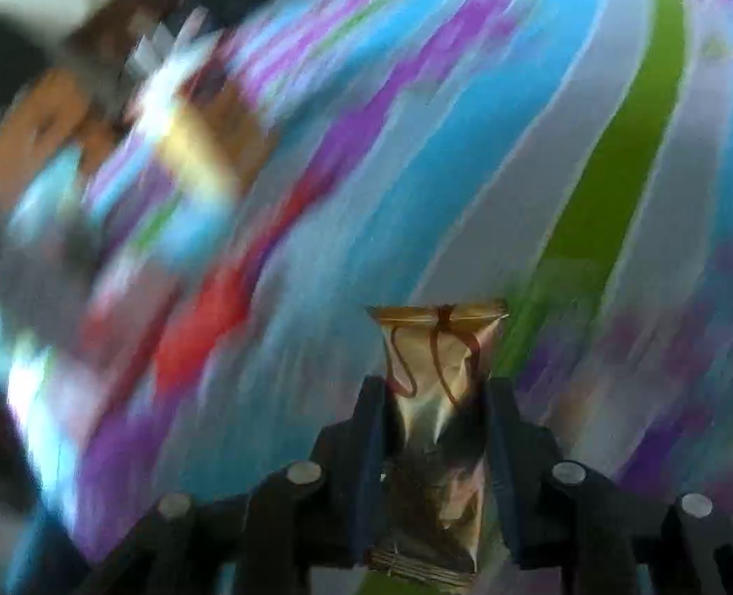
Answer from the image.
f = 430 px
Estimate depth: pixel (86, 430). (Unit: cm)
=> 28.7 centimetres
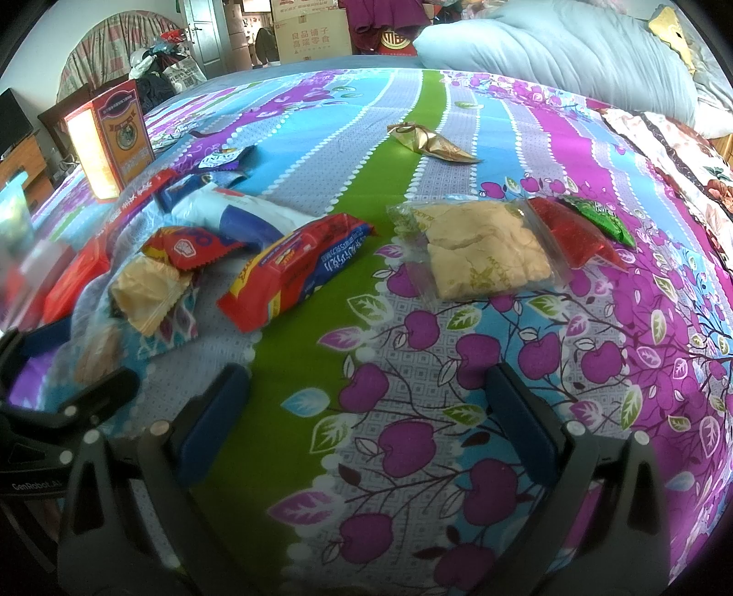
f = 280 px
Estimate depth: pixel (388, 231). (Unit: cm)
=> 15.5 centimetres
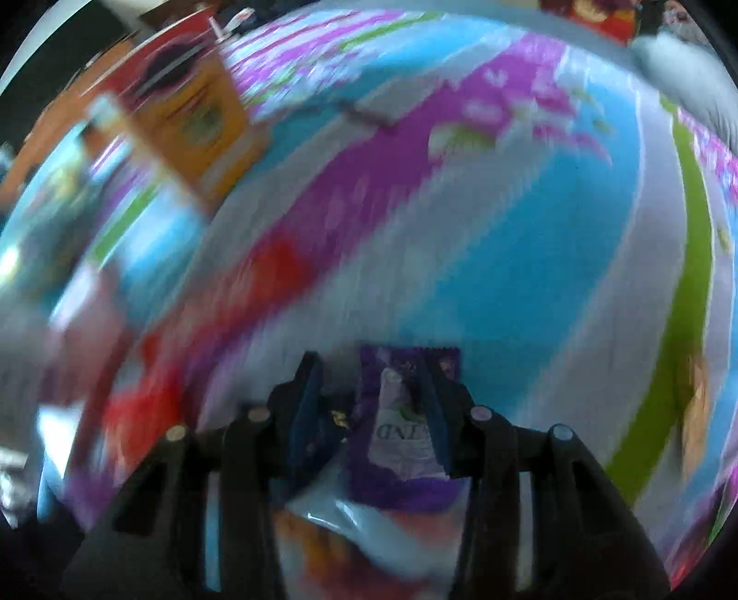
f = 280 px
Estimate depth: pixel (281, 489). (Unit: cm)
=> 8.5 centimetres
